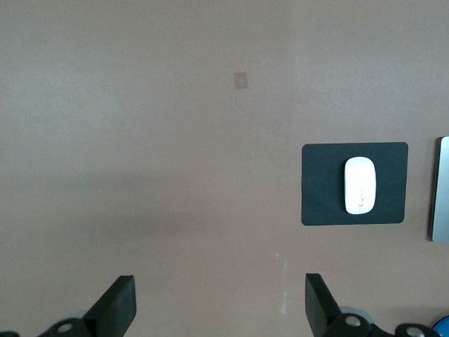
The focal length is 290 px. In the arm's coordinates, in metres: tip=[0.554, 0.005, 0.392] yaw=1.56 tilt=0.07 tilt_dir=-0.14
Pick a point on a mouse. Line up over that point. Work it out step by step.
Mouse: pixel (359, 186)
Going straight down, the gripper lands at: (236, 171)
Gap right in the picture ≈ 0.232 m
Gap up in the picture ≈ -0.029 m
Picture right, in the arm's axes = (cos(yaw), sin(yaw)) = (cos(1.56), sin(1.56)) = (0.011, 1.000)
Picture up, in the arm's axes = (-sin(yaw), cos(yaw)) = (-1.000, 0.011)
Move = gap right × picture right + gap up × picture up = 0.232 × (0.011, 1.000) + (-0.029) × (-1.000, 0.011) = (0.032, 0.232) m
Goal = tip + move = (0.554, 0.005) + (0.032, 0.232) = (0.586, 0.237) m
Length of the move = √(0.032² + 0.232²) = 0.234 m
Already lined up (within 0.02 m)? 0.234 ≥ 0.02, so no
